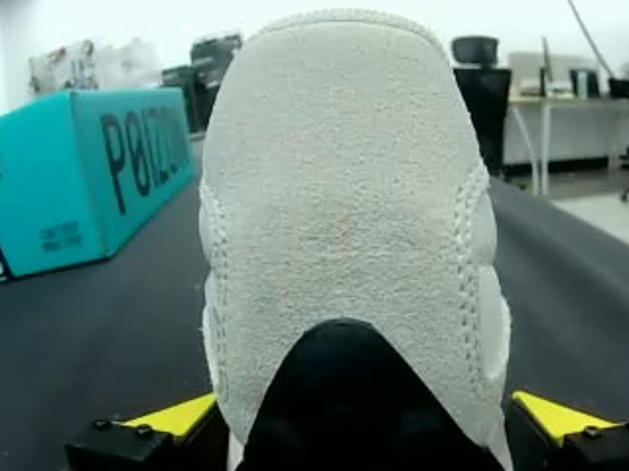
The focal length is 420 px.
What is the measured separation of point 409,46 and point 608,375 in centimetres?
14.3

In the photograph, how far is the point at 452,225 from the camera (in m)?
0.08

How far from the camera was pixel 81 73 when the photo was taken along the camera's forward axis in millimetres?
2880

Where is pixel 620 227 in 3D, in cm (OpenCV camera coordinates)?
(183.9, -6.8, 203.4)

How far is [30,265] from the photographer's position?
34.1cm

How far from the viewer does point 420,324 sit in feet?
0.25

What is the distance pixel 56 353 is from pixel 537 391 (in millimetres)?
251

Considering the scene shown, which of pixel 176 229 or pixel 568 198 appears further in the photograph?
pixel 568 198

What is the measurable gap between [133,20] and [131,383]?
3456 millimetres

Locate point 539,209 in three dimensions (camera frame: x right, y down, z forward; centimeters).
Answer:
(19.4, -2.4, 32.4)

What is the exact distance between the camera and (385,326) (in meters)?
0.08

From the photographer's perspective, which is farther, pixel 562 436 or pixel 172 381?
pixel 172 381

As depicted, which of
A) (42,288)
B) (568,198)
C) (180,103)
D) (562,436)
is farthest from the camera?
(568,198)

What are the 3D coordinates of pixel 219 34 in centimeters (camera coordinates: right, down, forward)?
(-74.5, -149.6, 281.2)

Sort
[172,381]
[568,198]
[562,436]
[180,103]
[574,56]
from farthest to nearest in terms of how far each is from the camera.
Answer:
[574,56] → [568,198] → [180,103] → [172,381] → [562,436]

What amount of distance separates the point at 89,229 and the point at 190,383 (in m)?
0.23

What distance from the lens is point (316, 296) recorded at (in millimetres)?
80

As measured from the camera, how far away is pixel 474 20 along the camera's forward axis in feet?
9.46

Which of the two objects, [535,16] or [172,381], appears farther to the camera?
[535,16]

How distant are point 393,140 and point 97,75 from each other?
3544 mm

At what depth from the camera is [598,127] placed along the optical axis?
10.257 ft

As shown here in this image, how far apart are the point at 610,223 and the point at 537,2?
6.902 ft

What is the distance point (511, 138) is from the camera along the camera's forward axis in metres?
3.06
